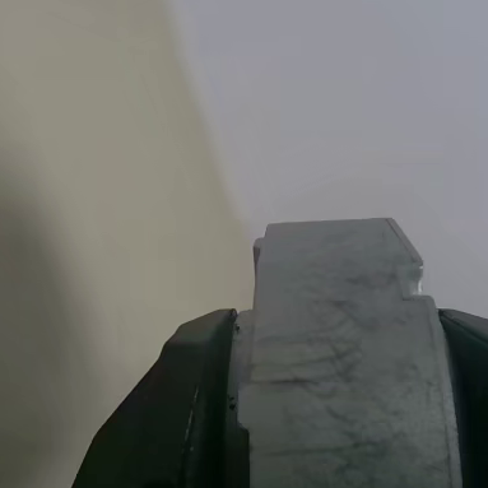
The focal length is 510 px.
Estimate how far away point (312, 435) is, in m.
0.07
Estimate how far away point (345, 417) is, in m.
0.07
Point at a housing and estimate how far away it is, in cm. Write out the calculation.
Location: (344, 395)
Edges: (239, 414), (452, 396)
Size in pixels = √((452 - 239)² + (414 - 396)²) = 214 px
Physical size ≈ 2.9 cm
Depth = focal length · physical size / size in pixels = 510 · 2.9 / 214 = 6.9 cm
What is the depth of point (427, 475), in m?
0.06
